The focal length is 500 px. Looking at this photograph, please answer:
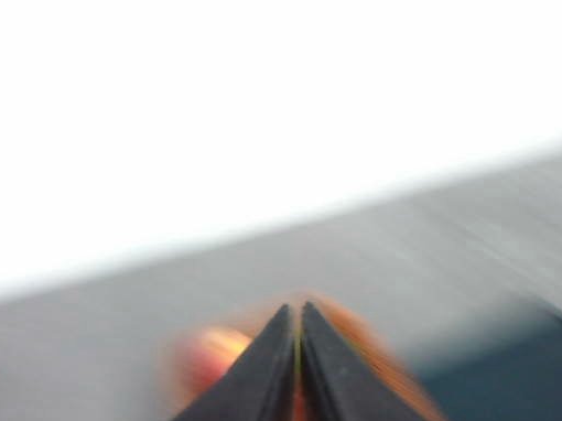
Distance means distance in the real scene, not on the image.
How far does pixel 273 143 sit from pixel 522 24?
490mm

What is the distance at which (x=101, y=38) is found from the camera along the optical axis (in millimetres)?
616

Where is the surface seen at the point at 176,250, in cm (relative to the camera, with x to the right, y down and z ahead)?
(-16.2, 6.2, 78.7)

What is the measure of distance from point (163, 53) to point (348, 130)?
322 millimetres

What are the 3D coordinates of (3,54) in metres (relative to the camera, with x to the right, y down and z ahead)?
(-0.319, -0.180, 0.586)

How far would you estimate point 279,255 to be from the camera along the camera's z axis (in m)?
0.758

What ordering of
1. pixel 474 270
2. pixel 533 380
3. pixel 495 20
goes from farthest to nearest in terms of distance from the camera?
pixel 495 20, pixel 474 270, pixel 533 380

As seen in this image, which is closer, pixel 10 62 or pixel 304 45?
pixel 10 62

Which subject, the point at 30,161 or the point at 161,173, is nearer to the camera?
the point at 30,161

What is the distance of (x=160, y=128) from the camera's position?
2.287ft

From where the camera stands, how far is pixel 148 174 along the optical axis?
0.722 m

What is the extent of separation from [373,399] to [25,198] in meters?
0.690

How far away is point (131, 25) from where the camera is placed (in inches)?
24.53

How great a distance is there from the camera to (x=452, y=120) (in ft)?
2.938

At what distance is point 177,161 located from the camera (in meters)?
0.730

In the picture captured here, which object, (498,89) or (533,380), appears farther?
(498,89)

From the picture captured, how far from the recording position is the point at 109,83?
2.115 ft

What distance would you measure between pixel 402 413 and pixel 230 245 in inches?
28.41

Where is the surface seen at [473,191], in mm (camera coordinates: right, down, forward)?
(342, -34, 881)

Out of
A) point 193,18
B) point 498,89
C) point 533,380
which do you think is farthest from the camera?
point 498,89

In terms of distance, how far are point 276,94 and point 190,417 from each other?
2.277 ft

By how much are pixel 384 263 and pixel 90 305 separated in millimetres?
409

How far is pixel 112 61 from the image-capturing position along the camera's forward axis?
634mm
